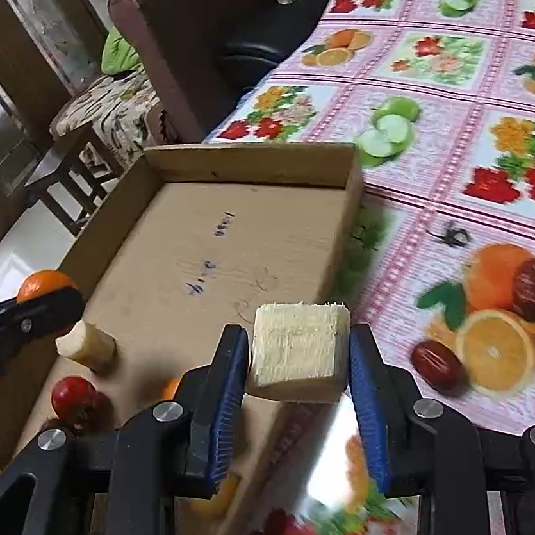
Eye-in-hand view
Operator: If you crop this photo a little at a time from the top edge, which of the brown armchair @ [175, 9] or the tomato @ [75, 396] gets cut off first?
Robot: The brown armchair
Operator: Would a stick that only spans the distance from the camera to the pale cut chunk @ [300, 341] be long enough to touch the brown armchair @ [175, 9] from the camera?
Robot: No
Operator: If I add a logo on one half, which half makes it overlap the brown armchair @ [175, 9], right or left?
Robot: Left
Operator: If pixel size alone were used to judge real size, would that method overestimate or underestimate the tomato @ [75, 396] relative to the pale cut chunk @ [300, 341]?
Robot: Underestimate
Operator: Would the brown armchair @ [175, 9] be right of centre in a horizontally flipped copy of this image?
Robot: Yes
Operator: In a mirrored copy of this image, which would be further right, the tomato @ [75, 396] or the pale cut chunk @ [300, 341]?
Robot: The tomato
